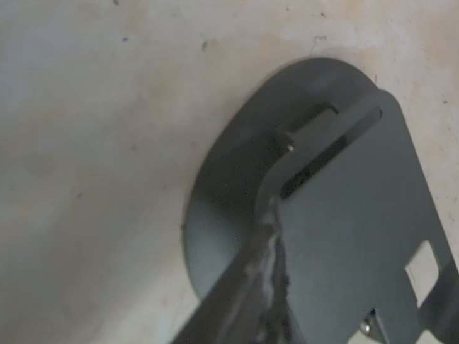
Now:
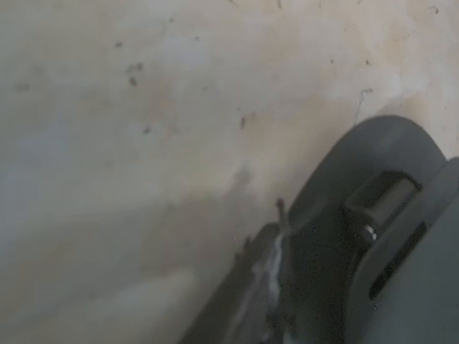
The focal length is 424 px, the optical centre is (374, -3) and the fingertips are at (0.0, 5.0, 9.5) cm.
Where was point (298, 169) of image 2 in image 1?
[248, 89]
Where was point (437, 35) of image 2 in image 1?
[396, 0]
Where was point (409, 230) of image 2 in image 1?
[327, 142]
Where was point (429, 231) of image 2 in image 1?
[349, 147]
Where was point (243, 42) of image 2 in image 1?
out of view
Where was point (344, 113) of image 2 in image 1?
[297, 52]
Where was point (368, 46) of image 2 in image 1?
[324, 1]
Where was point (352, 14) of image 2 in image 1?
out of view
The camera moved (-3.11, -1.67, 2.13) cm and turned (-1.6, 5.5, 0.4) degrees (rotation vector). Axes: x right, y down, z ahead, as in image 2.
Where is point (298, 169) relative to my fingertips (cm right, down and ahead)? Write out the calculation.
Same point in image 1: (248, 89)
Lens distortion: small
With the camera's turn undone = (248, 89) rotated by (1.6, -5.5, -0.4) degrees = (204, 81)
Parallax in x = 204 - 298 = -94 px
Pixels from centre = 204 - 374 = -170 px
Depth = (focal length * move right - pixels from centre * move ahead) / parallax = (424 * (-3.11) - (-170) * 2.13) / (-94) = (-1318.64 - (-362.1)) / (-94) = -956.54 / (-94) = 10.2 cm
Right of the camera: about -1.9 cm
Down from the camera: about 3.9 cm
From the fingertips = (right, down, depth) - fingertips = (-1.9, 3.9, 10.2) - (0.0, 5.0, 9.5) = (-1.9, -1.1, 0.7) cm
Between the fingers? maybe
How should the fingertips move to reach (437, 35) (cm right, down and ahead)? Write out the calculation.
Same point in image 1: (396, 0)
Lens distortion: small
With the camera's turn undone = (396, 0) rotated by (1.6, -5.5, -0.4) degrees = (355, -12)
Parallax in x = 355 - 437 = -82 px
Pixels from centre = 355 - 374 = -19 px
Depth = (focal length * move right - pixels from centre * move ahead) / parallax = (424 * (-3.11) - (-19) * 2.13) / (-82) = (-1318.64 - (-40.47)) / (-82) = -1278.17 / (-82) = 15.6 cm
Right of the camera = (x - centre x) * depth / focal length = (437 - 374) * 15.6 / 424 = 2.3 cm
Down from the camera = (y - centre y) * depth / focal length = (35 - (-3)) * 15.6 / 424 = 1.4 cm
From the fingertips = (right, down, depth) - fingertips = (2.3, 1.4, 15.6) - (0.0, 5.0, 9.5) = (2.3, -3.6, 6.1) cm
Between the fingers? no
